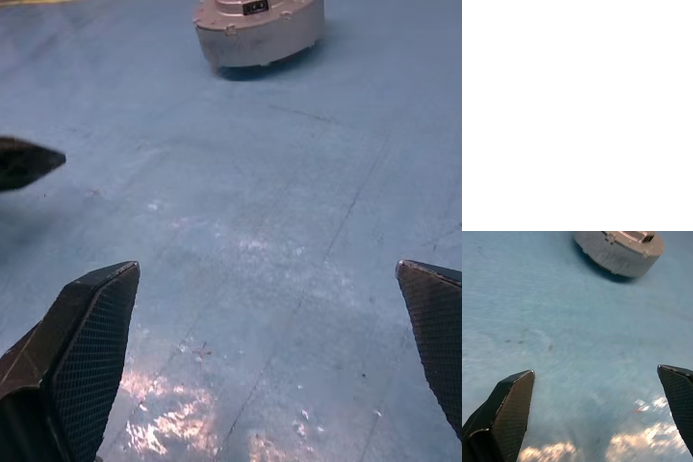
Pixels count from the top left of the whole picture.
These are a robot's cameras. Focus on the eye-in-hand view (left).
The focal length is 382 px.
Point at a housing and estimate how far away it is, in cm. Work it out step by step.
Pixel: (260, 33)
Edges: (197, 37), (323, 37)
Apparent size = 323 − 197 = 126 px
True size ≈ 8.9 cm
Depth = focal length × true size ÷ apparent size = 382 × 8.9 ÷ 126 = 27.0 cm
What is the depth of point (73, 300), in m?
0.075
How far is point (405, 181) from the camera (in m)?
0.175
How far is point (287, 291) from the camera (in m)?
0.153
